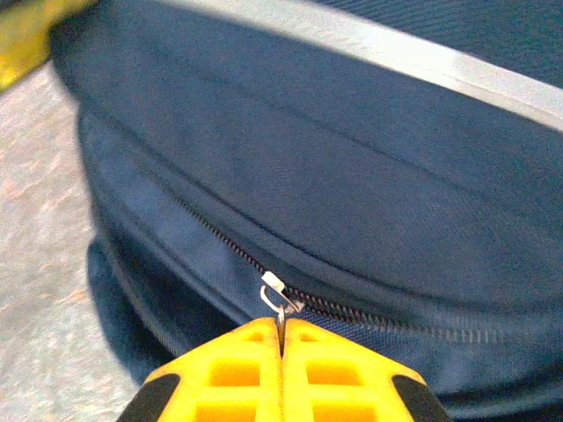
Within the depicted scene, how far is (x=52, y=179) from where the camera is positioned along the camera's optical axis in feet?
1.100

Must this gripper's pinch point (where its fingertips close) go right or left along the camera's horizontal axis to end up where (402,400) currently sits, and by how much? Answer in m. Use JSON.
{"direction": "right", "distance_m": 0.019}

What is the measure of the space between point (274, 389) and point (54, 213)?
1.115 feet

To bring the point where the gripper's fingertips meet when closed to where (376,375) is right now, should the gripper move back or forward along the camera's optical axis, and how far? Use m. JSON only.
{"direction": "back", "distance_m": 0.030}

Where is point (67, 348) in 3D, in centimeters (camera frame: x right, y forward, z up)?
(-17.2, 26.9, -11.1)

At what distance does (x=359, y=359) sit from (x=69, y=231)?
1.025ft

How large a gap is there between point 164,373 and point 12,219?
38.1 centimetres

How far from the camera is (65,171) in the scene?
12.97 inches

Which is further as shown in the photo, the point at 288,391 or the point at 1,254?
the point at 1,254

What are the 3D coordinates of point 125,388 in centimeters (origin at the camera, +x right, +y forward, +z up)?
(-11.1, 23.7, -12.5)

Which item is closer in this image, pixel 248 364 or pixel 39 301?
pixel 248 364

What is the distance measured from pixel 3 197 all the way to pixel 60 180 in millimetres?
92

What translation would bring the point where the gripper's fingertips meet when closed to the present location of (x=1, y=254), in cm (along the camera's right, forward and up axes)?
(-28.4, 24.7, -1.1)

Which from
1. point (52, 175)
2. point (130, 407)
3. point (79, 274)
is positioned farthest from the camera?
point (52, 175)

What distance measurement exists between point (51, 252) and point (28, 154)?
0.132m

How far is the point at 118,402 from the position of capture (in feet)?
0.775

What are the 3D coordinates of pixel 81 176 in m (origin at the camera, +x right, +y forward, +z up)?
(-0.189, 0.317, 0.030)

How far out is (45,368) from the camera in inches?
10.76

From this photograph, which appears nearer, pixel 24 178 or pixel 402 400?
pixel 402 400

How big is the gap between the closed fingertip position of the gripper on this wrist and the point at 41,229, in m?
0.326

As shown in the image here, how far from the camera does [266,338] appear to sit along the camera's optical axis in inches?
3.15

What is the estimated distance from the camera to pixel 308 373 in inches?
2.70

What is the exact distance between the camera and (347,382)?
0.072 m

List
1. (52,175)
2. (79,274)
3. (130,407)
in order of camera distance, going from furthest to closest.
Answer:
1. (52,175)
2. (79,274)
3. (130,407)

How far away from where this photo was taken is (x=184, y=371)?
0.065 meters

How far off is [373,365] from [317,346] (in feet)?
0.042

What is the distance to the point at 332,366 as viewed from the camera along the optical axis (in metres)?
0.071
